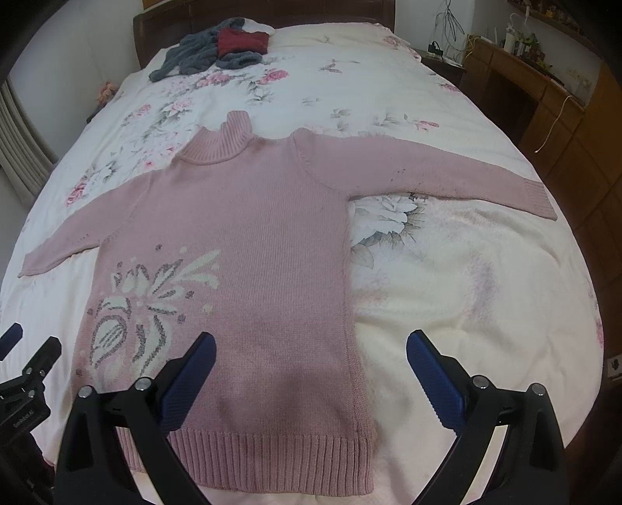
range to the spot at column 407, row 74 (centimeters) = 60.3
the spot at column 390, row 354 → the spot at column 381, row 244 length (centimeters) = 13.1
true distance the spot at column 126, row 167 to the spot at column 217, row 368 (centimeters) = 55.4
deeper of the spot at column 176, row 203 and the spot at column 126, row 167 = spot at column 126, row 167
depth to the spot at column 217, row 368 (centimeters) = 22.7
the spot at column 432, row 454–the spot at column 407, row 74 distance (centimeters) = 101.0
